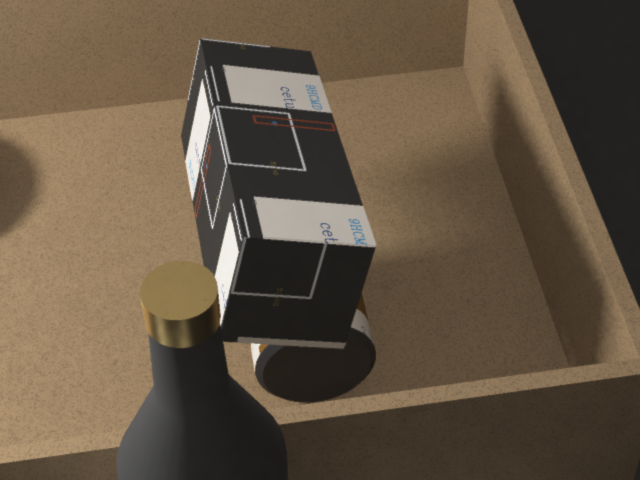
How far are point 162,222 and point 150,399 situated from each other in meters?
0.393

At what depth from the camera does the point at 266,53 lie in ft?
2.842

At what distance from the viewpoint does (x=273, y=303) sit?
73.5 cm

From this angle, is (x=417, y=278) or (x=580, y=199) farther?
(x=417, y=278)

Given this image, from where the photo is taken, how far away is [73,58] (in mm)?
1004

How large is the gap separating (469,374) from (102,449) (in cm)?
26.9

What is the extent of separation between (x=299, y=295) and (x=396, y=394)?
7.4 cm

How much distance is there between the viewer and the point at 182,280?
0.533m

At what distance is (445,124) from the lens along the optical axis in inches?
40.40

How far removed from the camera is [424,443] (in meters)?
0.740

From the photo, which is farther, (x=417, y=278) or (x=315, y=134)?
(x=417, y=278)

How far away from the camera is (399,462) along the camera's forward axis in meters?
0.749

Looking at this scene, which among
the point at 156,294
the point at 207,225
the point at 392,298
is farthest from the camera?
the point at 392,298

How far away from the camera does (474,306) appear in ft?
2.978

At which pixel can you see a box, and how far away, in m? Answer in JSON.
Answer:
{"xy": [274, 197], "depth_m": 0.738}

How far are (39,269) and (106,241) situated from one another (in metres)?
0.050

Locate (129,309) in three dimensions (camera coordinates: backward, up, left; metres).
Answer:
(-0.910, -0.046, 0.126)

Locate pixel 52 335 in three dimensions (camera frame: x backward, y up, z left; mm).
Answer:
(-896, -62, 174)
